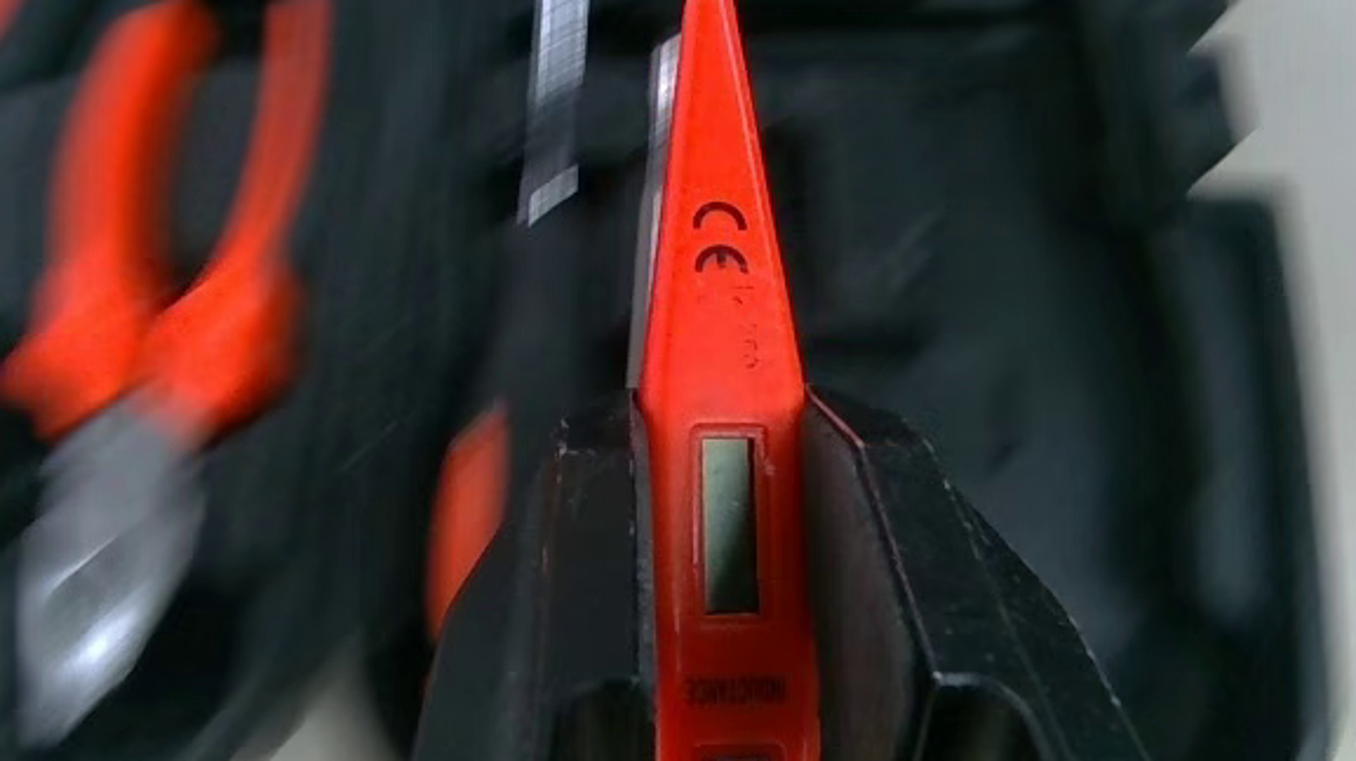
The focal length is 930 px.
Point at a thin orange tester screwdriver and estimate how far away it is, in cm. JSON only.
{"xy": [720, 384], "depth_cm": 8.8}
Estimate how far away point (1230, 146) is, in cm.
14.9
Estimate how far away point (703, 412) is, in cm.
8.7
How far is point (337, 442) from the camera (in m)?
0.14
